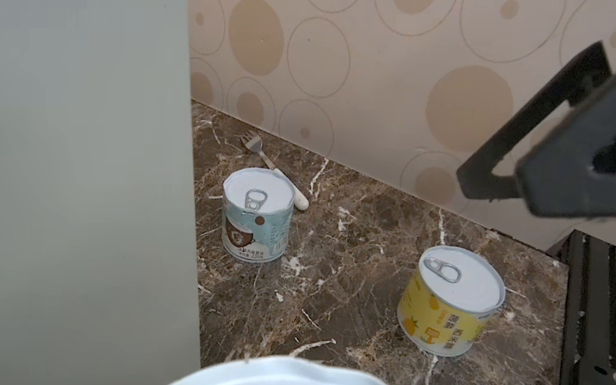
For this image, determine the depth of pixel <250, 72>. Round it.
Answer: Close to 71 cm.
Camera-to-pixel <306, 350> range? Round it.
Answer: 35 cm or so.
How distant is pixel <250, 72> from pixel <251, 213>? Round it.
Answer: Somewhere around 38 cm.
From the camera's point of view, how much farther is pixel <596, 275> than pixel <322, 309>? Round it.
Answer: Approximately 11 cm.
Pixel <444, 187> is how far from the camera? Round it.
Answer: Somewhere near 62 cm.
Nearer to camera: pixel <159, 184>, or pixel <251, 213>?
Answer: Pretty sure it's pixel <159, 184>.
Measure the straight-line distance from pixel <444, 187> to pixel <322, 309>. Round it.
Answer: About 32 cm.
